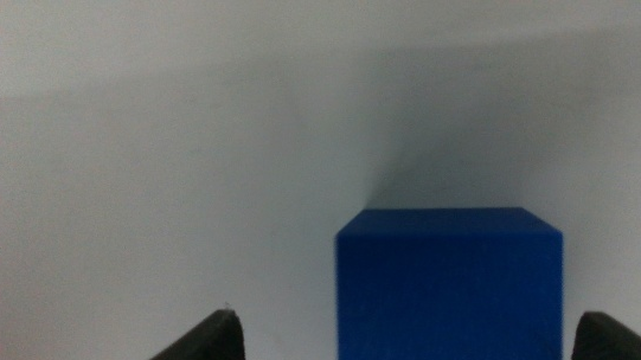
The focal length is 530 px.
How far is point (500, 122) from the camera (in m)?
0.161
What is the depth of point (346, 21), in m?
0.163
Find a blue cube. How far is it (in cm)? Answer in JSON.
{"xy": [449, 271], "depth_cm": 12.0}
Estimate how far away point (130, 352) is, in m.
0.178
